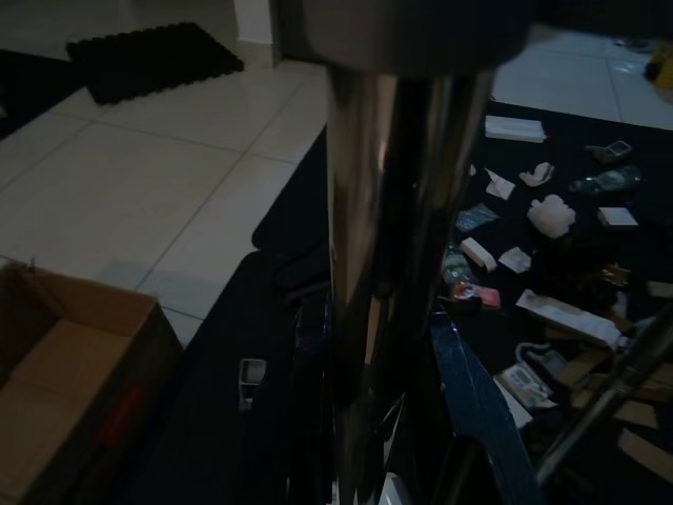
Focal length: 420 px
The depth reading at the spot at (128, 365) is 24.4 inches.
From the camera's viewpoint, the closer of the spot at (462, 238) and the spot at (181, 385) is the spot at (181, 385).
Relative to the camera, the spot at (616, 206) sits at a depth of 42.4 inches.
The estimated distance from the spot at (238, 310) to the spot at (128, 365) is 10.7 inches.
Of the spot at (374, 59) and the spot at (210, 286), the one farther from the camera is the spot at (210, 286).
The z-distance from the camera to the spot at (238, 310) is 34.1 inches.
